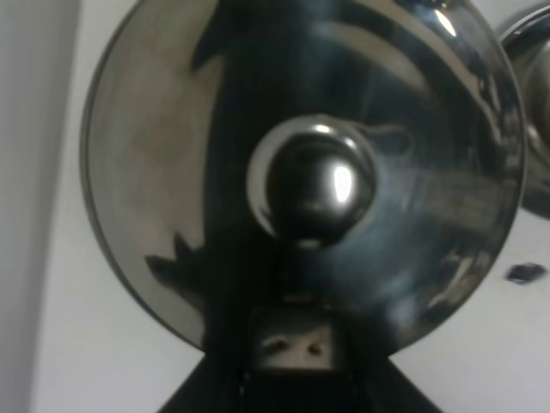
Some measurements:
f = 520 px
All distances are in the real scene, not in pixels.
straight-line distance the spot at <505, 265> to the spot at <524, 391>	61 mm
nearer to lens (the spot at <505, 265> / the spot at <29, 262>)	the spot at <505, 265>
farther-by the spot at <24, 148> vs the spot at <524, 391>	117 mm
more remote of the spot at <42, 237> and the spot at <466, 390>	the spot at <42, 237>
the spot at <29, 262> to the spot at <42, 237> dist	21 mm
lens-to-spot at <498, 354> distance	254 mm
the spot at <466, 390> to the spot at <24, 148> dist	319 mm
